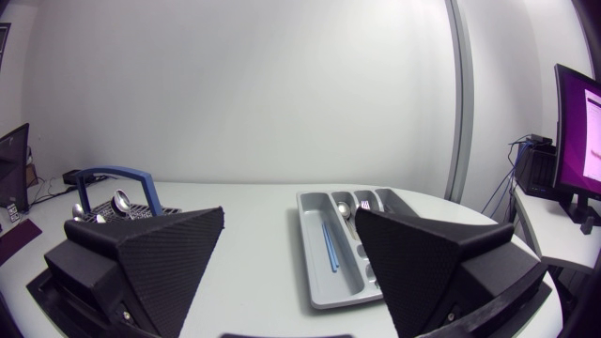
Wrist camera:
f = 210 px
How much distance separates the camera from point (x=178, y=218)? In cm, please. 7 cm from the camera.
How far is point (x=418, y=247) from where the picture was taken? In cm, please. It's about 6 cm away.
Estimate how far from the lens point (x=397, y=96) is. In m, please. Maybe 0.74 m.
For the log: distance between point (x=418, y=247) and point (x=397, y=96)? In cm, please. 83 cm or so.
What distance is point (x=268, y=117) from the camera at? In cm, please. I'd say 77 cm.
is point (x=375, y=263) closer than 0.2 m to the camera Yes.
